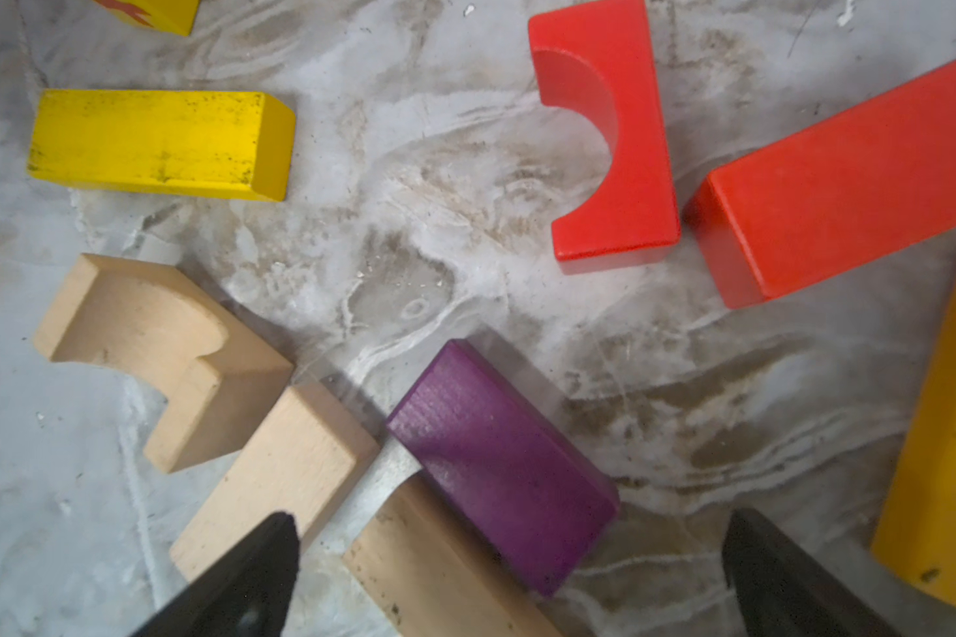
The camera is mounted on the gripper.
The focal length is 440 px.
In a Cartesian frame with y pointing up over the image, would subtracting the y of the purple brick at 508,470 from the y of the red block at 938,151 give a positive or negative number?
positive
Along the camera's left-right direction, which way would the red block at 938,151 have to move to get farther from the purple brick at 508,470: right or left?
right
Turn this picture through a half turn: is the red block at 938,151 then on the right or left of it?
left
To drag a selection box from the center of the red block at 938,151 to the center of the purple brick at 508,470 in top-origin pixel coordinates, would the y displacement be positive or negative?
positive
